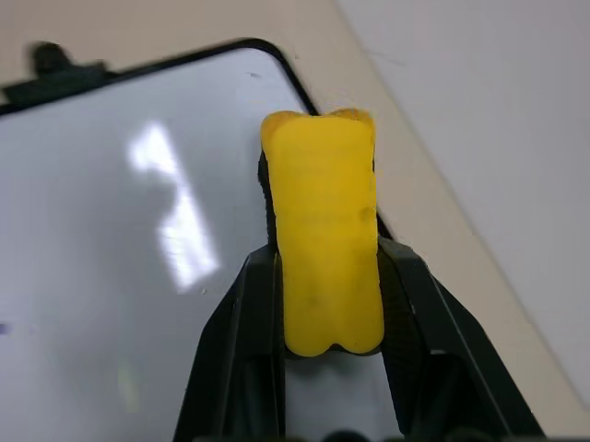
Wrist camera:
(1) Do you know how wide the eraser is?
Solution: Maybe 26 mm.
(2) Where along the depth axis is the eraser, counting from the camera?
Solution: That's 87 mm.
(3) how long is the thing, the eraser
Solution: around 61 mm
